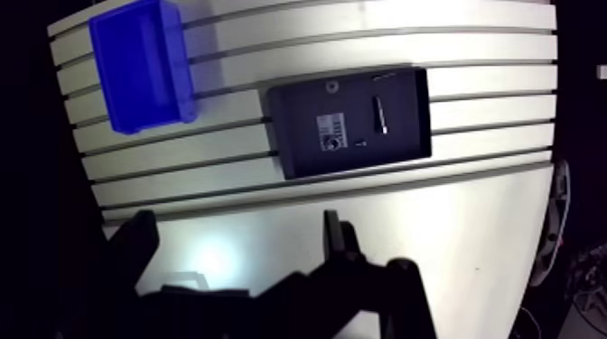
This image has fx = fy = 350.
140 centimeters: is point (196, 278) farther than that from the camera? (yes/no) no
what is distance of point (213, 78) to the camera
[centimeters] around 45 centimeters
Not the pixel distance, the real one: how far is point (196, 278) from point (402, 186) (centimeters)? around 38 centimeters
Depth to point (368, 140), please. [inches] around 19 inches
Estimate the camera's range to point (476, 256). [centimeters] around 56 centimeters
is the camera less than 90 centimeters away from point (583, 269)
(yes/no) no
